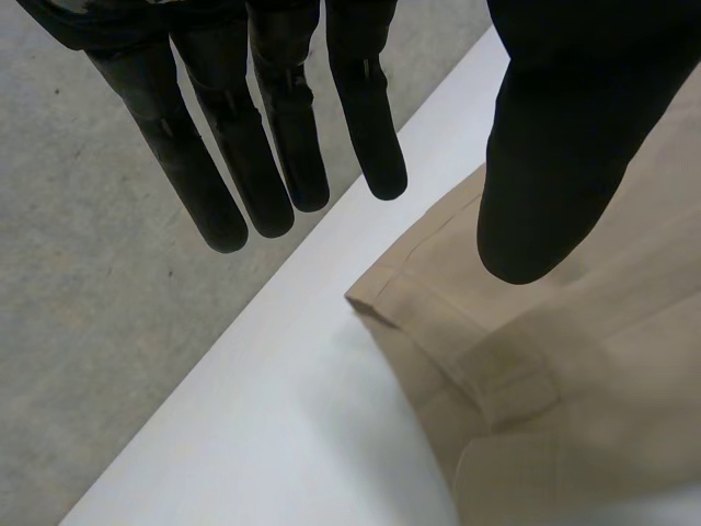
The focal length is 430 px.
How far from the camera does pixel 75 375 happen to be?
1.603 ft

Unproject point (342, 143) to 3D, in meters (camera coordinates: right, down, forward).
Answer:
(-0.014, -0.179, 0.622)

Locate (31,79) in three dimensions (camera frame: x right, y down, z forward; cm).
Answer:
(-33.7, -19.7, 44.9)

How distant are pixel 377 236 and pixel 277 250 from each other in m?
0.18

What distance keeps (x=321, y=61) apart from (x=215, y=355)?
1.383 ft

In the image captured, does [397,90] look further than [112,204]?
Yes

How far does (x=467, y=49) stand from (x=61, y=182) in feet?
2.06

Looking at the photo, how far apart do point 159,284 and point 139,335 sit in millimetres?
66

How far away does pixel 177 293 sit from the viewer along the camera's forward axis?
534mm

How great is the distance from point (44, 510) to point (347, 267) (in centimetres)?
44.2

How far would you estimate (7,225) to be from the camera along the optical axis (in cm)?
44.8

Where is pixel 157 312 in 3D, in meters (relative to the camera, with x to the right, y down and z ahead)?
(-0.238, 0.057, 0.524)

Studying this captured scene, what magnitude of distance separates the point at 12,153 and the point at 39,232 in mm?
85

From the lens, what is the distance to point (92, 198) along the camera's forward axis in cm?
48.2

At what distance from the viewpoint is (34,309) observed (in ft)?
1.53

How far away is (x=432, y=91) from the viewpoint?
0.68 metres

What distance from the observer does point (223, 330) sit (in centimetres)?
56.1

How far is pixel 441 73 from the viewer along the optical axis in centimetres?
69.3

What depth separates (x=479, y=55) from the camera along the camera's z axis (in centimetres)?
65.7
